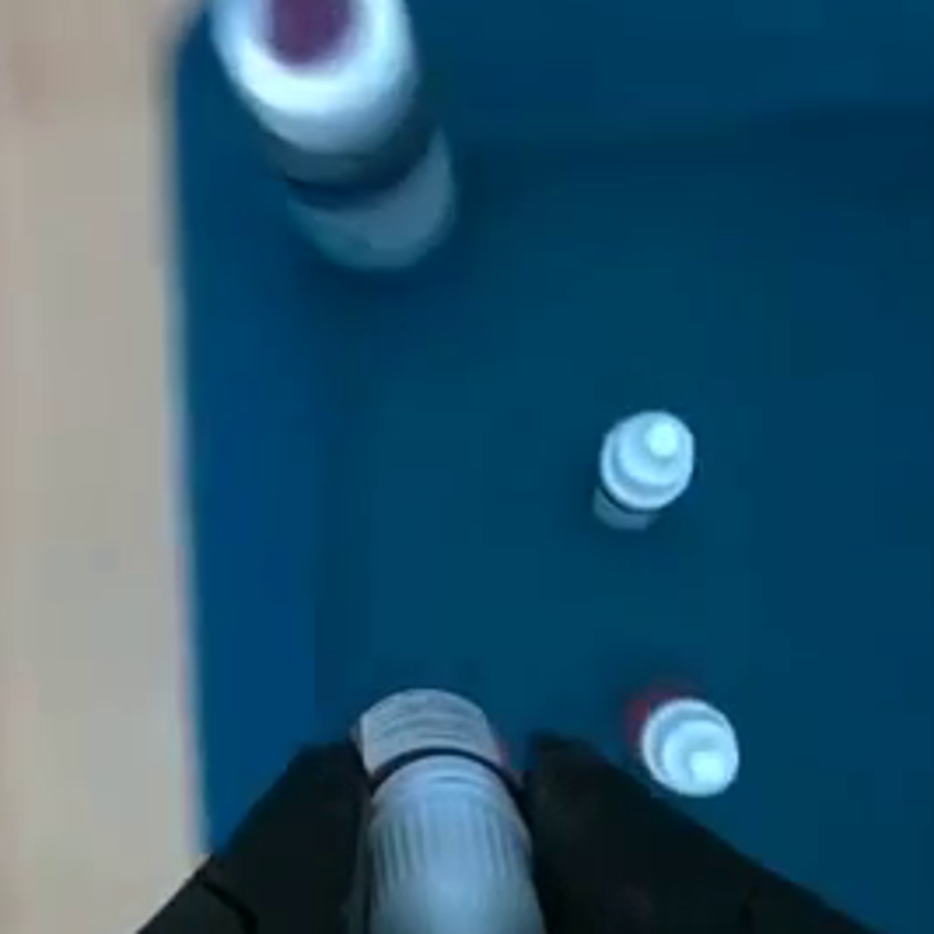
(1) Suppose the picture is shown in a mirror. Does the bottle at 309,19 then appear on the left?
Solution: no
(2) Sweeping your eyes across this photo in one direction, from which side, right or left, should you start so that the bottle at 309,19 is seen before the white cap at 683,746?
Solution: left
(3) If the camera wanted to lean toward the white cap at 683,746, which way would it lean, left or right?
Solution: right
